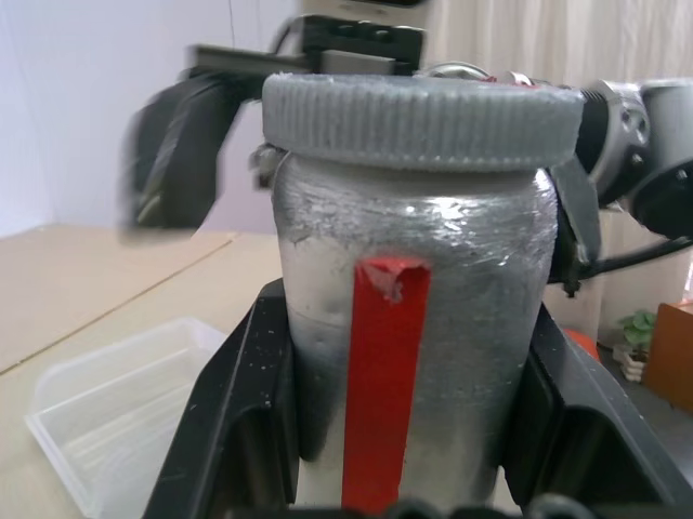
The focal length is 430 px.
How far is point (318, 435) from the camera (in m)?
0.071
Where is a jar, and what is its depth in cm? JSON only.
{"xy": [419, 168], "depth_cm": 5.4}
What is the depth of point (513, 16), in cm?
103.8
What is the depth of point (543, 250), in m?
0.061
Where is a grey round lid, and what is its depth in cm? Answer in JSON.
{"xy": [344, 121], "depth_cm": 5.4}
